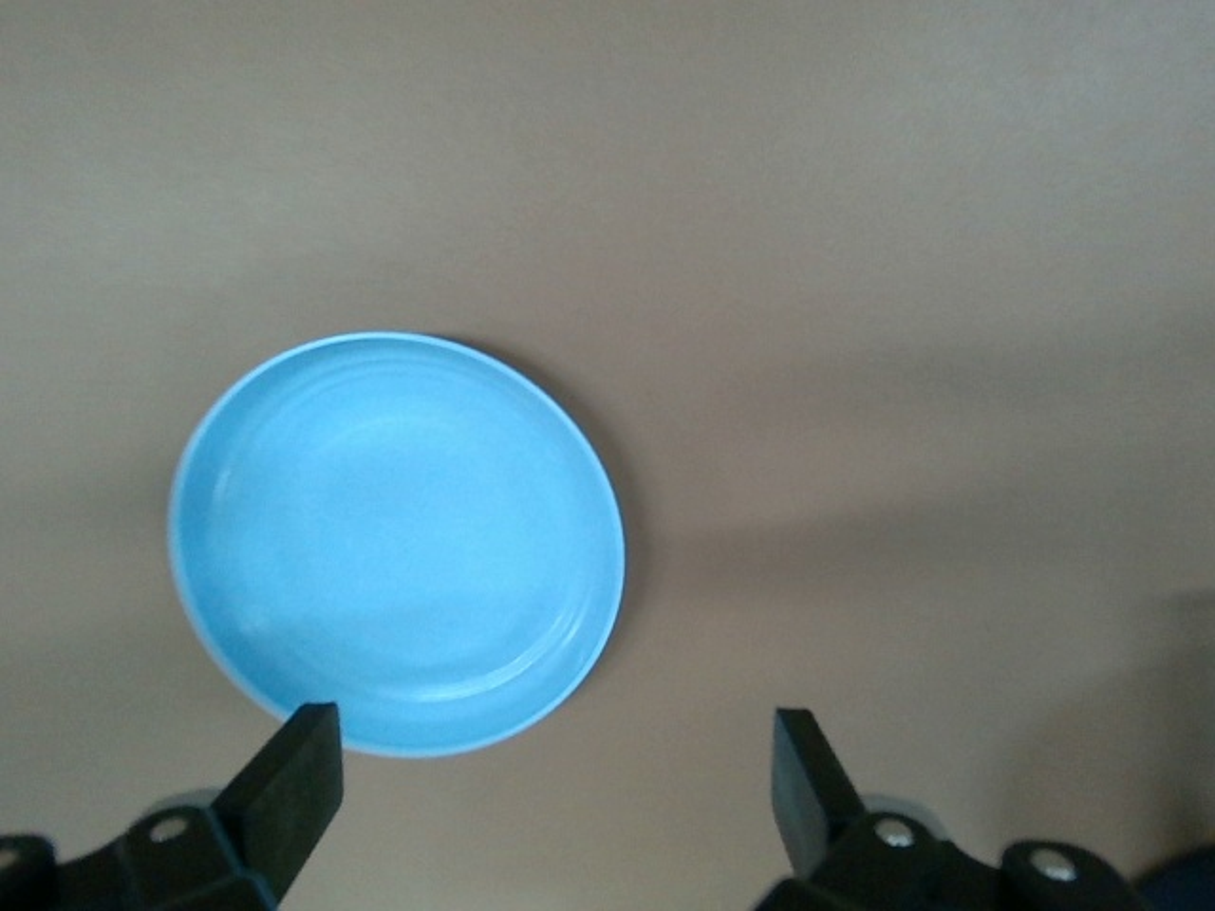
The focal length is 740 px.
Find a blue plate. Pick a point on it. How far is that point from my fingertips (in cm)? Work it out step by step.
Where the fingertips would meet: pixel (563, 725), depth ≈ 16.4 cm
Blue plate: pixel (399, 536), depth ≈ 34.6 cm
Ahead = object depth − fingertip depth = 34.6 − 16.4 = 18.2 cm
Right of the fingertips ≈ -8.9 cm
Down from the fingertips ≈ -2.3 cm
Total distance = √(ahead² + right² + down²) = √(18.2² + (-8.9)² + (-2.3)²) = 20.4 cm
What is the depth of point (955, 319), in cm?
32.5
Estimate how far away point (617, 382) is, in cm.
33.2
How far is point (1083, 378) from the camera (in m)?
0.332
